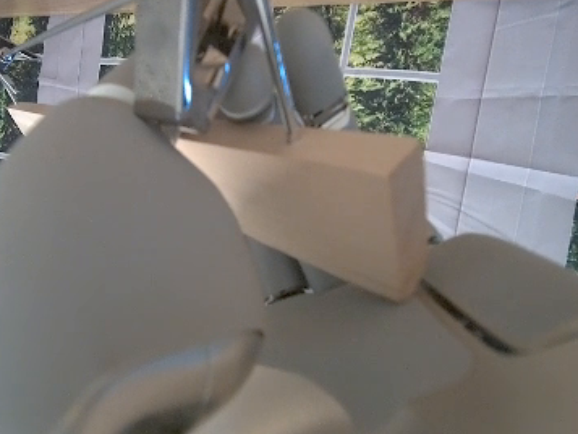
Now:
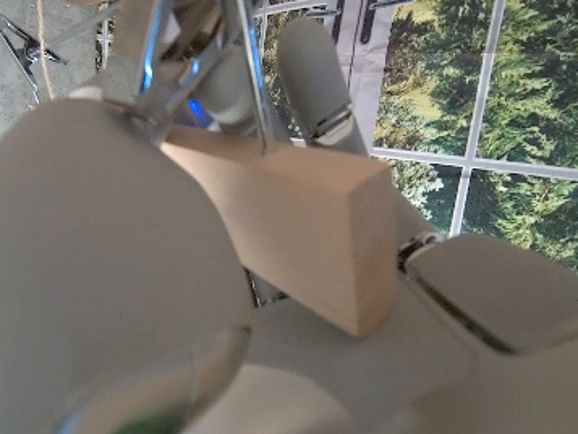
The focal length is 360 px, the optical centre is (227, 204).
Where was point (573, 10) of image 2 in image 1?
[387, 110]
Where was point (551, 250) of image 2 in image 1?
hidden
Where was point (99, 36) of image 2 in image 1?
out of view
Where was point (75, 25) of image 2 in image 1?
out of view
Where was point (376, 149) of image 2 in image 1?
hidden
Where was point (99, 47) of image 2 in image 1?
out of view
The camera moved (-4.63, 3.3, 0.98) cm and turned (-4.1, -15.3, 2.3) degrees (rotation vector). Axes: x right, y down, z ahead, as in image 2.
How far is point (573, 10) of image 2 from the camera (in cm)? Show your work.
In image 1: (387, 110)
Lens distortion: small, but non-square pixels can throw off triangulation
Estimated depth ≈ 37.8 cm
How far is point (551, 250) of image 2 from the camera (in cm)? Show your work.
In image 1: hidden, so can't triangulate
Estimated depth ≈ 39.6 cm
